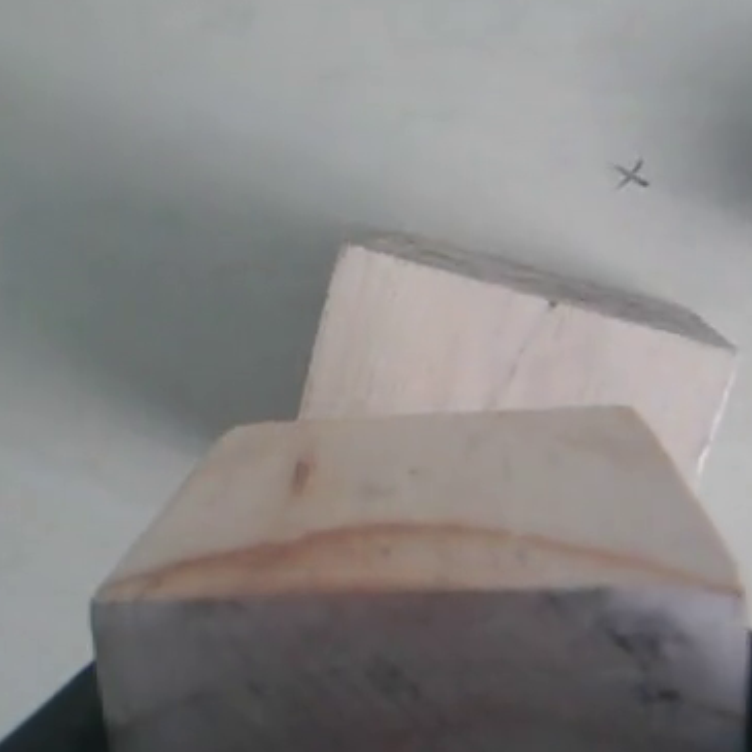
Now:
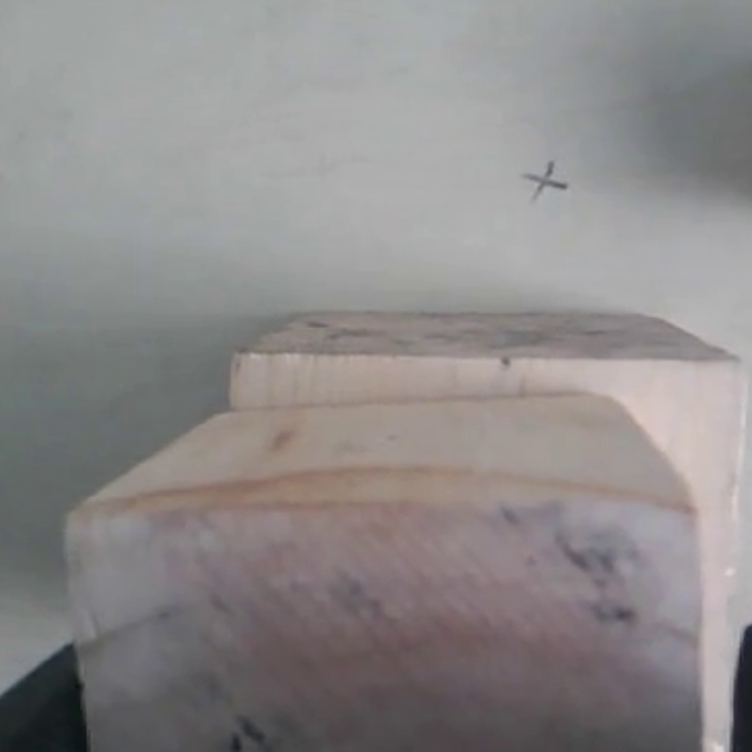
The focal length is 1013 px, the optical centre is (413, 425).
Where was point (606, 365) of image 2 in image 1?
[630, 326]
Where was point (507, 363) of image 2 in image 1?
[553, 306]
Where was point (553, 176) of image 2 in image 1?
[639, 173]
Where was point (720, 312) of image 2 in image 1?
[745, 324]
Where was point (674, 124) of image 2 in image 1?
[750, 155]
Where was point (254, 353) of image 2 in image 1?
[359, 246]
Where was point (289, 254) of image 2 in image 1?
[398, 181]
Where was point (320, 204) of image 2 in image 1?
[435, 146]
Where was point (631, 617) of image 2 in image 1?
moved
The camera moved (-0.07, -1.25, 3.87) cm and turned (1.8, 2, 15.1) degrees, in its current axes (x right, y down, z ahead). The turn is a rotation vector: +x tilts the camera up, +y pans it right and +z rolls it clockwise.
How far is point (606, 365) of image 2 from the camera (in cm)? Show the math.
In image 1: (630, 326)
Lens distortion: small
Without the rotation = (630, 326) rotated by (-1.8, -2, -15.1) degrees = (564, 310)
Parallax in y = 310 - 365 = -55 px
Pixels from centre = 310 - 425 = -115 px
Depth = (focal length * move down - pixels from centre * move ahead) / parallax = (1013 * (-1.25) - (-115) * 3.87) / (-55) = (-1266.25 - (-445.05)) / (-55) = -821.2 / (-55) = 14.9 cm
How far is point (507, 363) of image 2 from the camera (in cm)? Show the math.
In image 1: (553, 306)
Lens distortion: small
Without the rotation = (553, 306) rotated by (-1.8, -2, -15.1) degrees = (486, 311)
Parallax in y = 311 - 363 = -52 px
Pixels from centre = 311 - 425 = -114 px
Depth = (focal length * move down - pixels from centre * move ahead) / parallax = (1013 * (-1.25) - (-114) * 3.87) / (-52) = (-1266.25 - (-441.18)) / (-52) = -825.07 / (-52) = 15.9 cm
